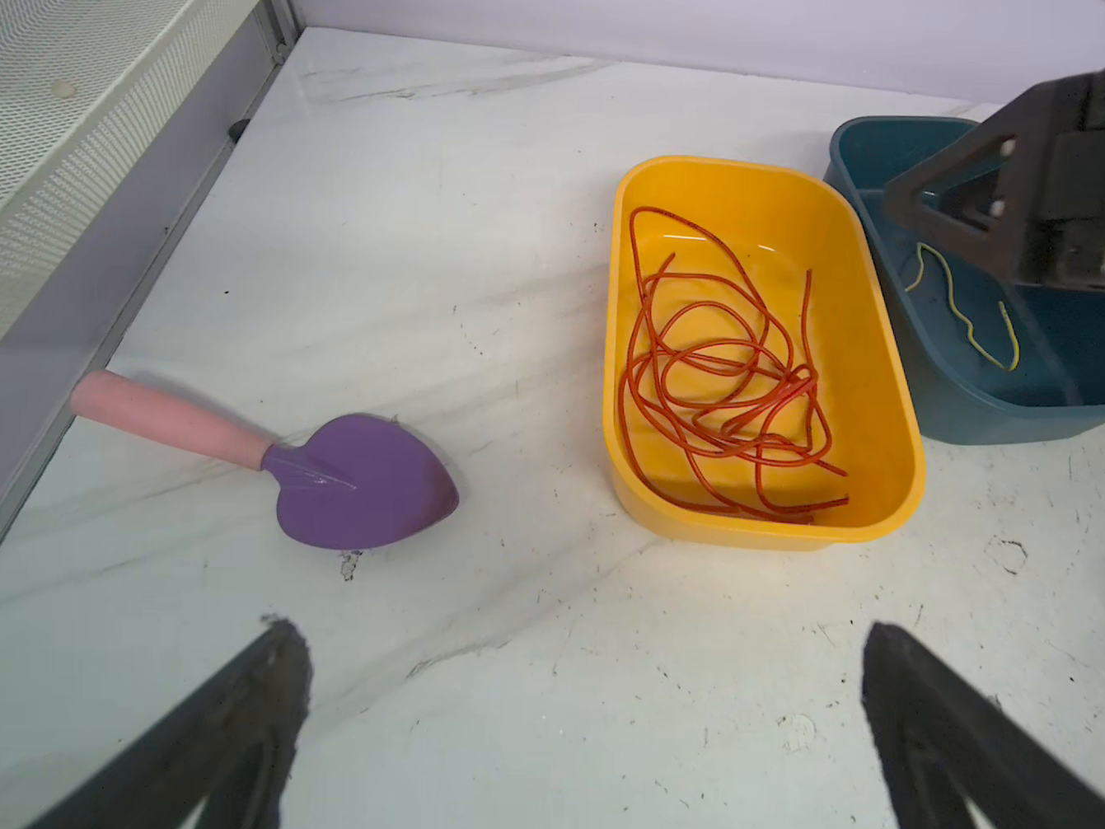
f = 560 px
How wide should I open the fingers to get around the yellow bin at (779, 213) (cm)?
17.1 cm
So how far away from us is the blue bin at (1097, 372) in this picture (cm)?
36.6 cm
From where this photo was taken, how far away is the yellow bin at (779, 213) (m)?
0.407 m
